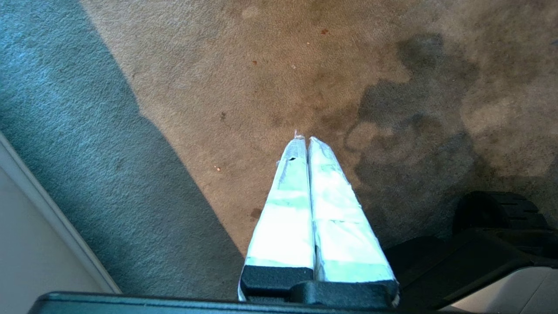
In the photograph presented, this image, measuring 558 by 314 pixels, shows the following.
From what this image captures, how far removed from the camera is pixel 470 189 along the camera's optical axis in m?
0.507

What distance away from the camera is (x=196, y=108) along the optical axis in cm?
48.7

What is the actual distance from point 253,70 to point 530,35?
441mm

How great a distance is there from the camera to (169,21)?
455 mm

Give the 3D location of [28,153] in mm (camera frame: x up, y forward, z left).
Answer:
(18, 517, 458)

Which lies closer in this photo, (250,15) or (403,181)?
(250,15)

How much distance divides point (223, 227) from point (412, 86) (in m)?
0.419

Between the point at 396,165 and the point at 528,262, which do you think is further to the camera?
the point at 396,165

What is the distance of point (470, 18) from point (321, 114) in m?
0.273

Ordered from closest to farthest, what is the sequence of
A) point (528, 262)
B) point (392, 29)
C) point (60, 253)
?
point (528, 262), point (60, 253), point (392, 29)

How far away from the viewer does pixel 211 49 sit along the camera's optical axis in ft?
1.519

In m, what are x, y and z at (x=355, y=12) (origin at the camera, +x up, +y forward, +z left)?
(0.237, 0.443, -0.120)

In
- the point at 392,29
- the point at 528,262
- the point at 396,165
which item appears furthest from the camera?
the point at 396,165

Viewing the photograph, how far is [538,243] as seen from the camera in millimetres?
386

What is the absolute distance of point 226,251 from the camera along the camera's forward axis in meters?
0.552

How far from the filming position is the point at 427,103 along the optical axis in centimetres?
47.3

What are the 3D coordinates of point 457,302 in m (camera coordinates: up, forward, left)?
(-0.158, 0.320, -0.203)

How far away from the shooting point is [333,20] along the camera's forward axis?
1.466ft

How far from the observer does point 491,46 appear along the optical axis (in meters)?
0.448

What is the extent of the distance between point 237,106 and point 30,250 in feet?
1.091

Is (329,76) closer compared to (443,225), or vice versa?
(329,76)

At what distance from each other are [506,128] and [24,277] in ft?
2.322

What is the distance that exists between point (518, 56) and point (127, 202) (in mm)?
717
